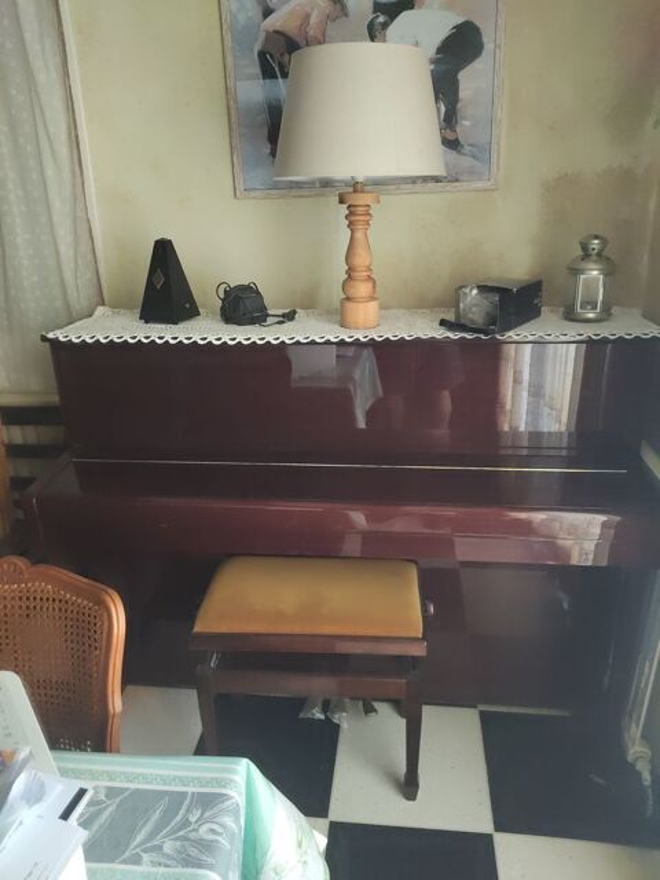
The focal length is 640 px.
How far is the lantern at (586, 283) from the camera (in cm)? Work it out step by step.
Edge pixels: (594, 234), (586, 322)
Actual span ≈ 22.7 cm
Span in the image = √((594 - 586)² + (322 - 234)²) = 88 px
Depth = focal length · actual span / span in the image = 640 · 22.7 / 88 = 165.1 cm
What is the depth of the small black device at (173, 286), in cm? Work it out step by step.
Edge pixels: (168, 238), (168, 324)
Actual span ≈ 23.6 cm
Span in the image = 324 - 238 = 86 px
Depth = focal length · actual span / span in the image = 640 · 23.6 / 86 = 175.6 cm
